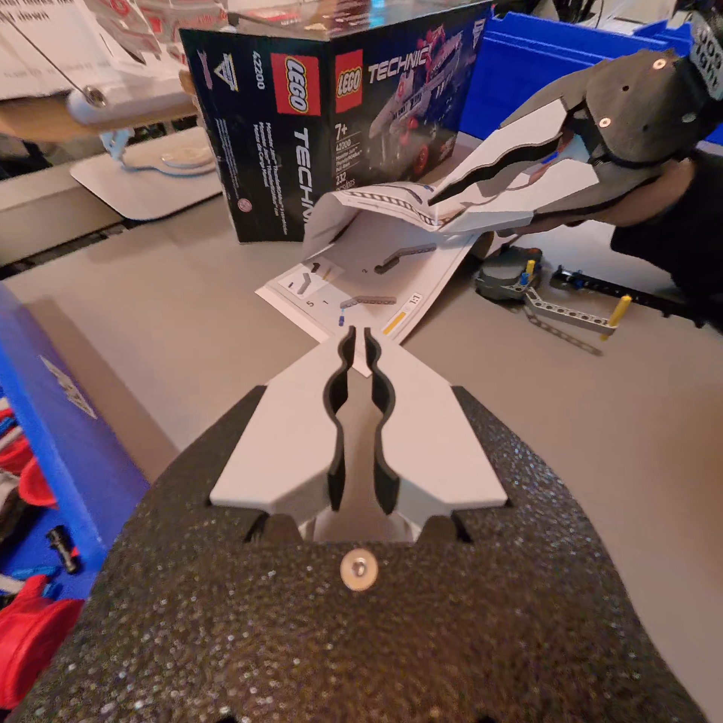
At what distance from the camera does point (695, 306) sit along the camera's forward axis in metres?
0.264

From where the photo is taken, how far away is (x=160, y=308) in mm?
241

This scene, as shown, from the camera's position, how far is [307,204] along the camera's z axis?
0.866 feet

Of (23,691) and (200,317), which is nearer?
(23,691)

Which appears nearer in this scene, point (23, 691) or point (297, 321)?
point (23, 691)

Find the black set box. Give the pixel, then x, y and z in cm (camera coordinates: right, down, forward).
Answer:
(313, 137), at (-3.6, -16.5, 22.3)

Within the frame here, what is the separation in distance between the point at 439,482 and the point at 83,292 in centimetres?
31.4

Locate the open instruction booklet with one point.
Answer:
(352, 281)

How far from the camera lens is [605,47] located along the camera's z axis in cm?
44.5

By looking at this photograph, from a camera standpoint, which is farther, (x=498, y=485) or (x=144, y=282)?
(x=144, y=282)

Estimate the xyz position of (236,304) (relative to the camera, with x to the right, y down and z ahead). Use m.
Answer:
(-0.102, -0.046, 0.247)

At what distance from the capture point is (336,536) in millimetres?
158

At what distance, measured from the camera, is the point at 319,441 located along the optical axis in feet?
0.255

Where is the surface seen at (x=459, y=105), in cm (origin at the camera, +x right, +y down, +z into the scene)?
(11.5, -30.2, 35.7)

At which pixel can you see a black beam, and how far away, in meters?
[610,289], 0.269 meters

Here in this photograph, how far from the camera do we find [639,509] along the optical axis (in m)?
0.171

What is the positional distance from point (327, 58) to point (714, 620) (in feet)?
1.203

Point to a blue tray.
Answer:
[58, 430]

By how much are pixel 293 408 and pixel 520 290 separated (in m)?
0.218

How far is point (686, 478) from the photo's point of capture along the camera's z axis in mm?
182

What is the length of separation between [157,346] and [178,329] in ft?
0.063
